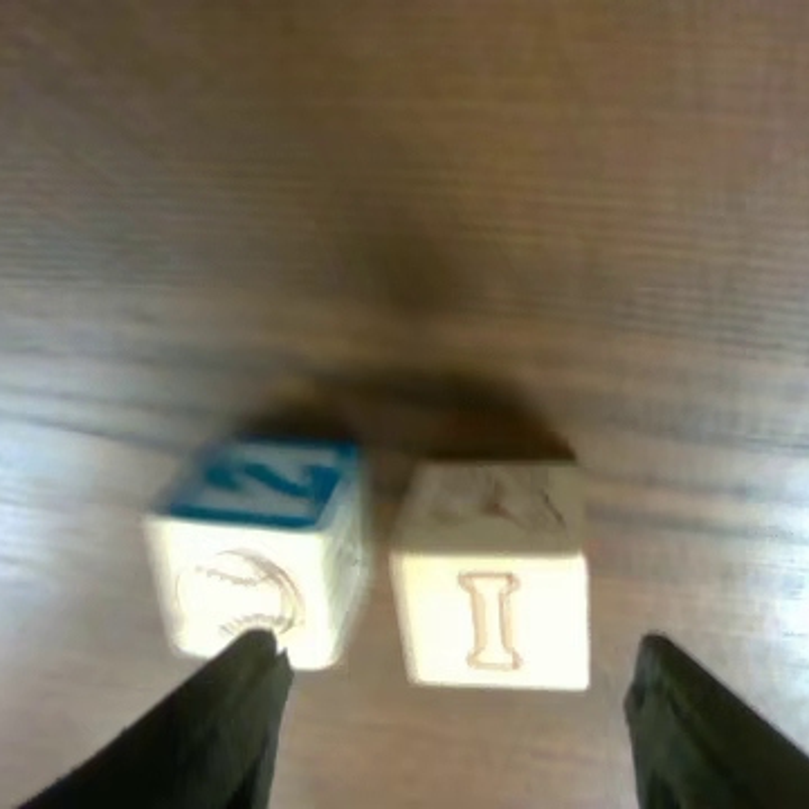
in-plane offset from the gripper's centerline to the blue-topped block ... left 0.034 meters, up 0.003 meters
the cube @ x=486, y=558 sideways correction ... right 0.006 meters
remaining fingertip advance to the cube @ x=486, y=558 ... 0.025 meters
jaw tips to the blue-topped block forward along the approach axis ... 0.043 meters
